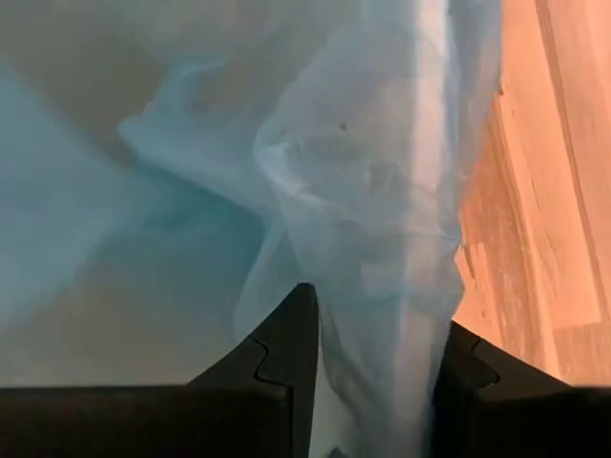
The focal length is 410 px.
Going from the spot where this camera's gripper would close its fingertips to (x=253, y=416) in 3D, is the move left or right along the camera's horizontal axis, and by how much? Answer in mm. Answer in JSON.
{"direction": "left", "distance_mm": 19}

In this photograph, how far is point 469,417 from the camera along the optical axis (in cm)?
6.1

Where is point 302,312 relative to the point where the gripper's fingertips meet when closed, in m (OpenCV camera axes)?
(-0.015, -0.003, -0.024)

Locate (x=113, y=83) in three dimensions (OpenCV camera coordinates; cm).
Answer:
(-16.9, -12.9, 36.9)

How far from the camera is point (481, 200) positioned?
0.351 metres

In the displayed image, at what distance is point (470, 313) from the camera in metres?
0.342

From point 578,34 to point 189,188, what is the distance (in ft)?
1.229

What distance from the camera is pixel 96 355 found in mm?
359

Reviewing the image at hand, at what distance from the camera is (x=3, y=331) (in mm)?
367

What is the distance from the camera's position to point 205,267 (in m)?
0.359

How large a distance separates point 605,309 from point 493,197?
0.134m

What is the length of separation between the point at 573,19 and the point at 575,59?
0.123 ft

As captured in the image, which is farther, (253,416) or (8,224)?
(8,224)

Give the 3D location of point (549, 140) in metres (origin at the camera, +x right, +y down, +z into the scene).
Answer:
(0.215, -0.078, 0.353)

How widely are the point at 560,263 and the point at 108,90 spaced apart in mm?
421

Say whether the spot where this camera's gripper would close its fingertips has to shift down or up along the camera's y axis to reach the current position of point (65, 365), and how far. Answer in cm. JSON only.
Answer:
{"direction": "down", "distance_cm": 9.8}

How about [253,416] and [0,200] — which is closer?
[253,416]

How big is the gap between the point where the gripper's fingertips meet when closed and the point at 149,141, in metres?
0.308

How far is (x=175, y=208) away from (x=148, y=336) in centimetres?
11.3

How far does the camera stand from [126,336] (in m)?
0.360

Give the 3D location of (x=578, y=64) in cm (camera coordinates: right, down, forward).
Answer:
(24.5, -14.8, 35.9)

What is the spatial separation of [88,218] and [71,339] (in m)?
0.106

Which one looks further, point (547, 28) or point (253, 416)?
point (547, 28)

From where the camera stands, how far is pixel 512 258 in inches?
13.58

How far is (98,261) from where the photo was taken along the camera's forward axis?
367mm
